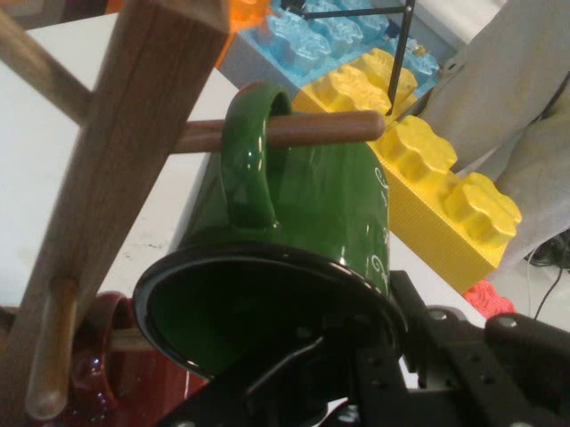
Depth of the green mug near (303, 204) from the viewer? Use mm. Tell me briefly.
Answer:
154mm.
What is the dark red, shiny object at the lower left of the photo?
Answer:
A red mug
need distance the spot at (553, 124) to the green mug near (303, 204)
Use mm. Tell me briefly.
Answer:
About 853mm, straight-line.
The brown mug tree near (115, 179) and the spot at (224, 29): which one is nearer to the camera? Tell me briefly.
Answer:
Closer: the spot at (224, 29)
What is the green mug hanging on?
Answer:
The green mug is hanging by its handle on a peg of the wooden mug tree.
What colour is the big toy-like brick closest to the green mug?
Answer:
Yellow
